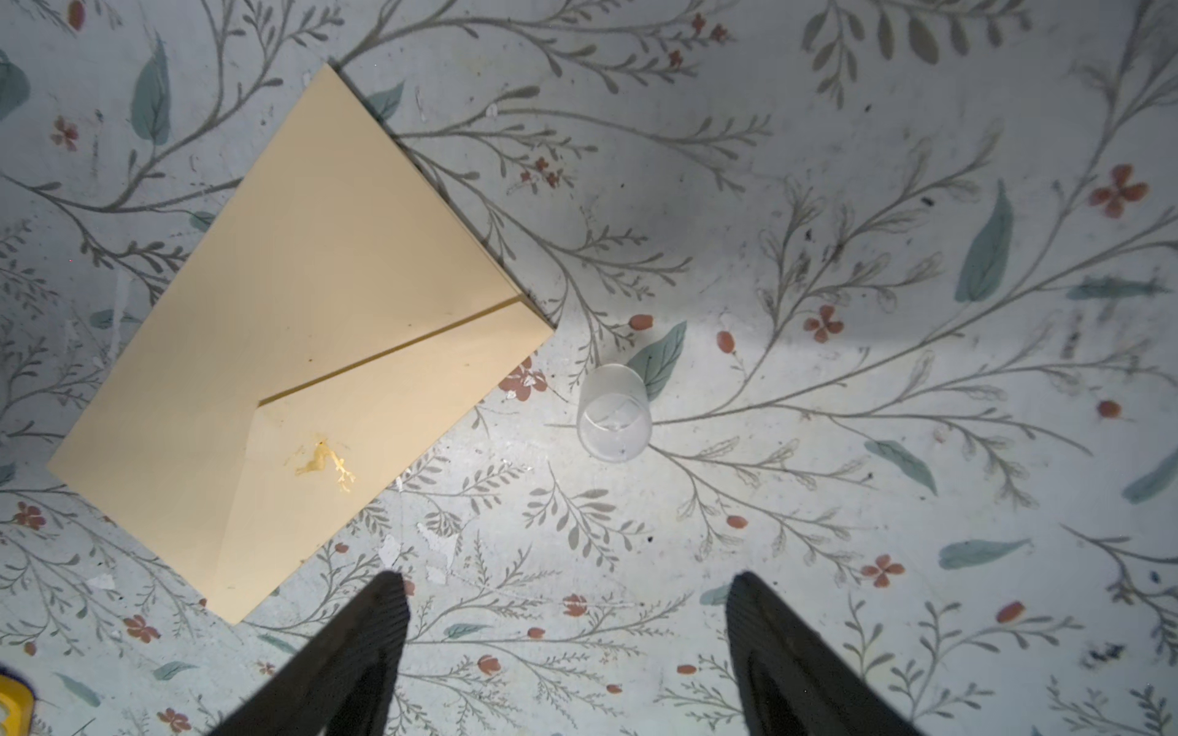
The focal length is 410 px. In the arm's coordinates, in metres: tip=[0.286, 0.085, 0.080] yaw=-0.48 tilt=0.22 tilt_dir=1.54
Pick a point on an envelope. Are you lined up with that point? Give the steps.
Envelope: at (306, 344)
Spot straight below the gripper: (581, 443)
Offset right in the image ≈ -0.107 m
Offset up in the image ≈ 0.036 m
Image right, in the arm's axes = (cos(yaw), sin(yaw)) = (cos(-0.48), sin(-0.48)) = (0.887, -0.462)
Image up, in the arm's axes = (-sin(yaw), cos(yaw)) = (0.462, 0.887)
Move = offset right × image right + offset up × image up = -0.107 × (0.887, -0.462) + 0.036 × (0.462, 0.887) = (-0.078, 0.081) m
Goal = tip + move = (0.286, 0.085) + (-0.078, 0.081) = (0.208, 0.166) m
Length of the move = √((-0.078)² + 0.081²) = 0.112 m
Lined up (within 0.02 m)? 0.112 ≥ 0.02, so no
